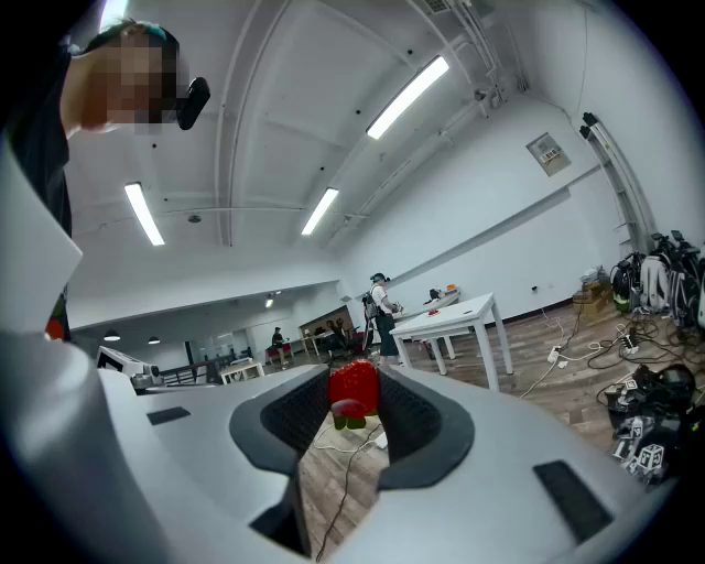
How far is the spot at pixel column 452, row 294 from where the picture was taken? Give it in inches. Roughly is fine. 99
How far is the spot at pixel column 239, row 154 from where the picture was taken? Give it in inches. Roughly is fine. 64
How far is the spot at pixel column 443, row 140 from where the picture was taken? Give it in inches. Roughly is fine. 82
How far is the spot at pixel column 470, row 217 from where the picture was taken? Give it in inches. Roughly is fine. 86
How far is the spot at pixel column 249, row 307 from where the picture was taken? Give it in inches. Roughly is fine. 212
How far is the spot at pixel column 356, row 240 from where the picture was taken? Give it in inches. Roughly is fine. 167
